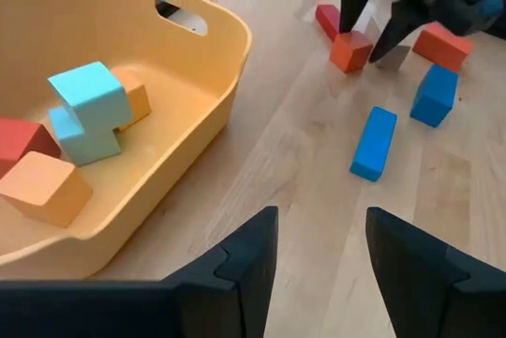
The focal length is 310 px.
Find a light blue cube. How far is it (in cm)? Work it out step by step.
Pixel: (89, 89)
Edges: (68, 110), (120, 84)
Apparent size = sqrt((120 - 68)**2 + (110 - 84)**2) = 58 px
Physical size ~ 3.2 cm
Depth = focal length * physical size / apparent size = 310 * 3.2 / 58 = 17.1 cm
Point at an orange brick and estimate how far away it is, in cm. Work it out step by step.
Pixel: (445, 48)
Edges: (420, 34), (464, 58)
Apparent size = sqrt((464 - 420)**2 + (58 - 34)**2) = 50 px
Physical size ~ 6.0 cm
Depth = focal length * physical size / apparent size = 310 * 6.0 / 50 = 37.2 cm
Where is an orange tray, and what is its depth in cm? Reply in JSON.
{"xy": [55, 34], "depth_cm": 21.5}
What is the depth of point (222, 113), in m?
0.221
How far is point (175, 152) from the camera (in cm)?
17.8
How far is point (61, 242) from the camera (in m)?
0.119
